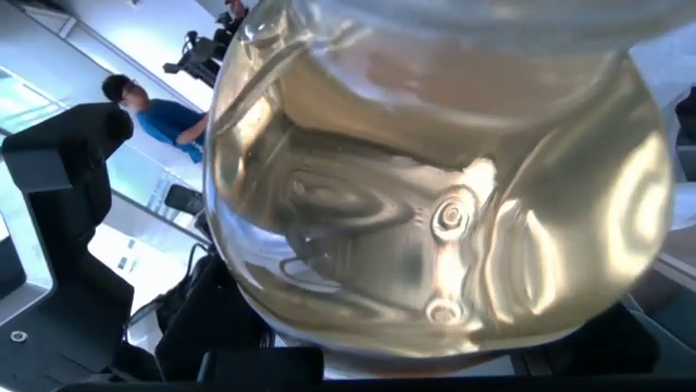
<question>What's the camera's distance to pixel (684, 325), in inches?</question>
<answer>35.8</answer>
